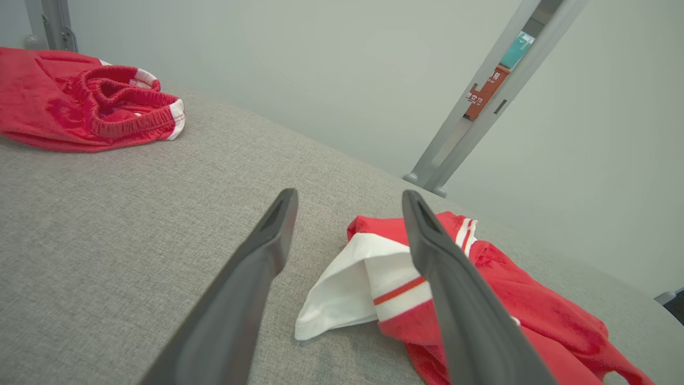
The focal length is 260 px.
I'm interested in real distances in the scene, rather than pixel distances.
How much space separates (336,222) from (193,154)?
0.163 m

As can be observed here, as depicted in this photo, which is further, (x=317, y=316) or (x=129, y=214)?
(x=129, y=214)

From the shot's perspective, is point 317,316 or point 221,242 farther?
point 221,242

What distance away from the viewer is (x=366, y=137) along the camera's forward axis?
2.216ft

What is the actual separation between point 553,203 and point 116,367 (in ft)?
2.908

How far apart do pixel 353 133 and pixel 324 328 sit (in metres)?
0.552

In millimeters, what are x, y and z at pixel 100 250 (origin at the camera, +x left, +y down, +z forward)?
(162, 45, 168)

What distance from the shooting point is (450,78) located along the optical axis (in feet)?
1.867

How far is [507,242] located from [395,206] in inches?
7.38

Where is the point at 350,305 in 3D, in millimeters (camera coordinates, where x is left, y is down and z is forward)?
(-5, 84, 179)

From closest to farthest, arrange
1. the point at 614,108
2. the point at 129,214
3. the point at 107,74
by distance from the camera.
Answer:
the point at 129,214 → the point at 107,74 → the point at 614,108

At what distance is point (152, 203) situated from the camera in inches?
8.15

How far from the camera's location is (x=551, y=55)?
0.507 meters

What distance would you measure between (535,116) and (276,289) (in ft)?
2.145

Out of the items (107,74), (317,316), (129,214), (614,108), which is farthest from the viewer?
(614,108)

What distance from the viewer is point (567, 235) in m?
0.740

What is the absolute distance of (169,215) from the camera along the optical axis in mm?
204

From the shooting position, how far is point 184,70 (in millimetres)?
649

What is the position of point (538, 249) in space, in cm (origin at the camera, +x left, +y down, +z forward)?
(-30.7, 10.3, 40.1)

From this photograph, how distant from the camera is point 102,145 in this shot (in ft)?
0.742

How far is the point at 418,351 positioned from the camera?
0.181m

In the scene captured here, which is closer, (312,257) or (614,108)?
(312,257)

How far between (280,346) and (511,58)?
643 millimetres
